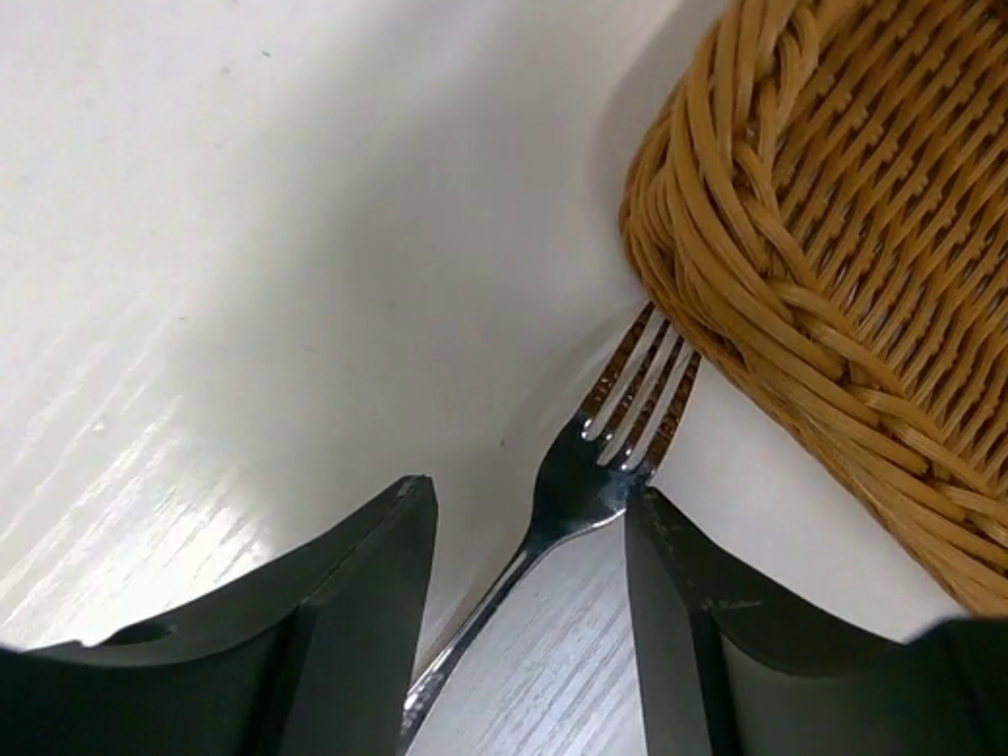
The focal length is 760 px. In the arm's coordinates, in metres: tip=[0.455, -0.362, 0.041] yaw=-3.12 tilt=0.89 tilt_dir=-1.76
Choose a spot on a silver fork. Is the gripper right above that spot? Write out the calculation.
Silver fork: pixel (586, 475)
Spot straight below the gripper: (503, 486)
Offset right in the picture: about 0.019 m
Offset up in the picture: about 0.002 m
Picture right, in the arm's axes = (cos(yaw), sin(yaw)) = (cos(-3.12), sin(-3.12)) = (-1.000, -0.022)
Picture up, in the arm's axes = (-sin(yaw), cos(yaw)) = (0.022, -1.000)
Move = offset right * picture right + offset up * picture up = 0.019 * (-1.000, -0.022) + 0.002 * (0.022, -1.000) = (-0.019, -0.002) m
New position = tip + move = (0.455, -0.362) + (-0.019, -0.002) = (0.436, -0.364) m
Distance to move = sqrt((-0.019)^2 + (-0.002)^2) = 0.019 m
Lined up (within 0.02 m)? 0.019 < 0.02, so yes
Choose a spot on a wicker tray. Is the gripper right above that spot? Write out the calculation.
Wicker tray: pixel (896, 212)
Spot straight below the gripper: (503, 486)
Offset right in the picture: about 0.092 m
Offset up in the picture: about 0.065 m
Picture right, in the arm's axes = (cos(yaw), sin(yaw)) = (cos(-3.12), sin(-3.12)) = (-1.000, -0.022)
Picture up, in the arm's axes = (-sin(yaw), cos(yaw)) = (0.022, -1.000)
Move = offset right * picture right + offset up * picture up = 0.092 * (-1.000, -0.022) + 0.065 * (0.022, -1.000) = (-0.091, -0.067) m
New position = tip + move = (0.455, -0.362) + (-0.091, -0.067) = (0.364, -0.429) m
Distance to move = sqrt((-0.091)^2 + (-0.067)^2) = 0.113 m
Lined up (within 0.02 m)? 0.113 >= 0.02, so no
